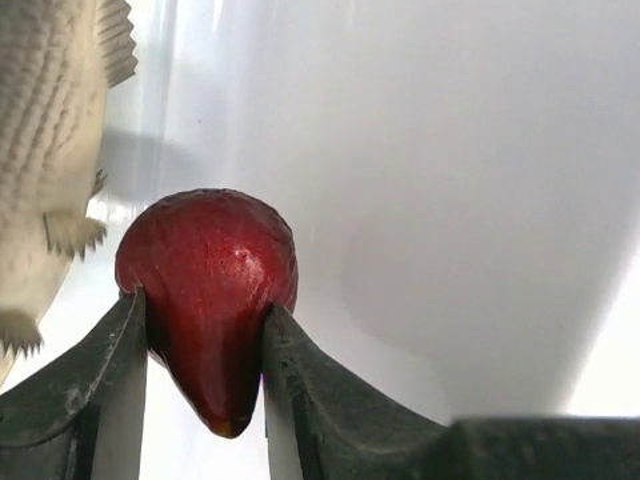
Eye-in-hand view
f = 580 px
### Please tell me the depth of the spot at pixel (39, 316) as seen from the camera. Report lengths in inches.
~6.4 in

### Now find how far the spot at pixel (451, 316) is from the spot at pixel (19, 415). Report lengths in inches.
~10.3 in

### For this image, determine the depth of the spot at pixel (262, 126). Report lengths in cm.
~20.7 cm

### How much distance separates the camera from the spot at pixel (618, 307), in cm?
~35.9 cm

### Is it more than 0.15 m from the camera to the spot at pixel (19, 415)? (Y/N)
N

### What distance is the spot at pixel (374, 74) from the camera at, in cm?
~22.6 cm

